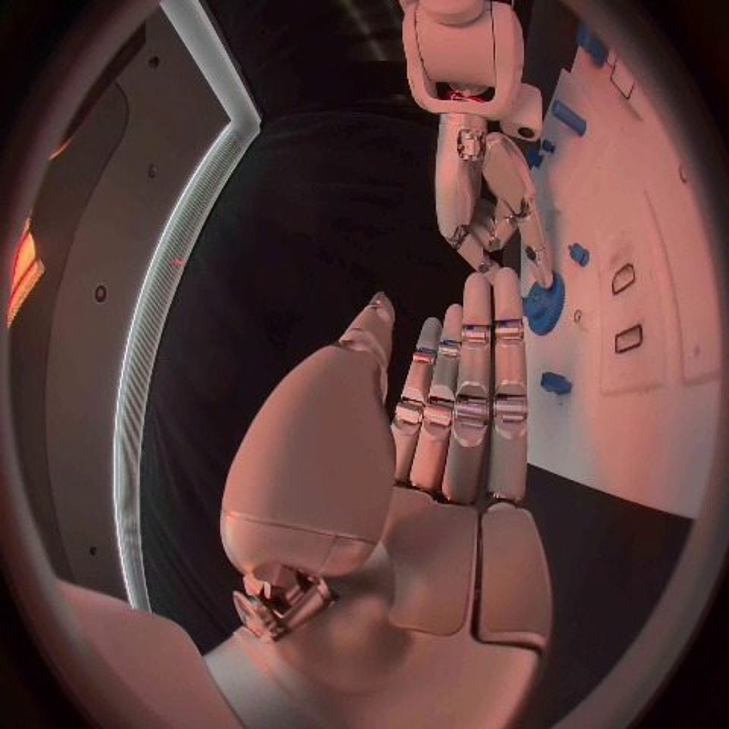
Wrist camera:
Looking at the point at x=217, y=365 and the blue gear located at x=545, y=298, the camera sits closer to the blue gear located at x=545, y=298.
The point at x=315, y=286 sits 25.7 in from the camera.
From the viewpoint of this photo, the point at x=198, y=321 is 29.2 in away.
